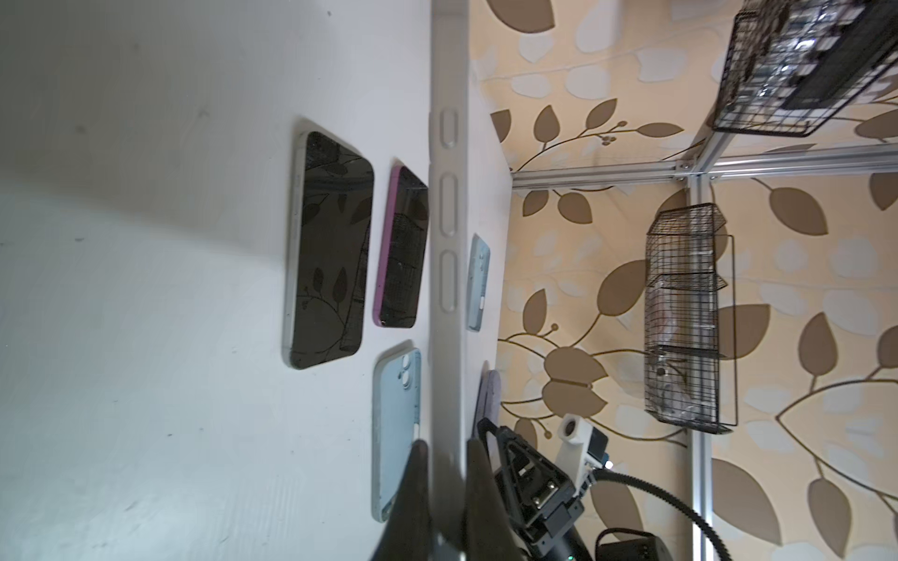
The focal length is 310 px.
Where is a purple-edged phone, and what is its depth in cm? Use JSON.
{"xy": [403, 244], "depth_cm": 31.2}
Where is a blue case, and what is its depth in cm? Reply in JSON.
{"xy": [478, 267], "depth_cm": 55.2}
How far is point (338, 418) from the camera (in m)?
0.250
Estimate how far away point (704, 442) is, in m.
0.595
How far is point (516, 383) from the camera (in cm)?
77.1
